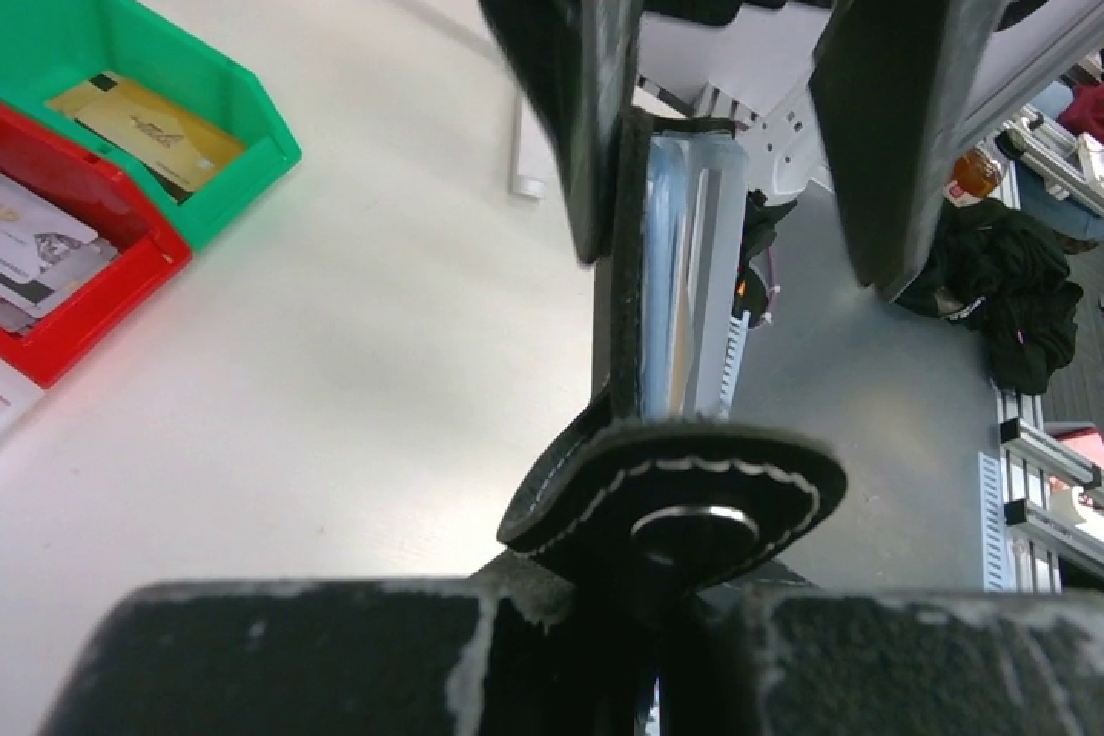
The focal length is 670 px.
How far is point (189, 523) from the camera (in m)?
0.40
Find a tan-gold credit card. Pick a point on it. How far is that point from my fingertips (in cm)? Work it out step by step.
Where the fingertips would meet: at (637, 452), depth ≈ 14.9 cm
Tan-gold credit card: at (172, 140), depth ≈ 48.1 cm
Ahead = object depth − fingertip depth = 48.1 − 14.9 = 33.2 cm
Right of the fingertips ≈ -34.5 cm
Down from the fingertips ≈ -18.6 cm
Distance = √(ahead² + right² + down²) = √(33.2² + (-34.5)² + (-18.6)²) = 51.4 cm
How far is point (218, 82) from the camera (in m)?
0.47
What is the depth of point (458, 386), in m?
0.52
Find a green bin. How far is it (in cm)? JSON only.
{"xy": [59, 37], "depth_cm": 45.3}
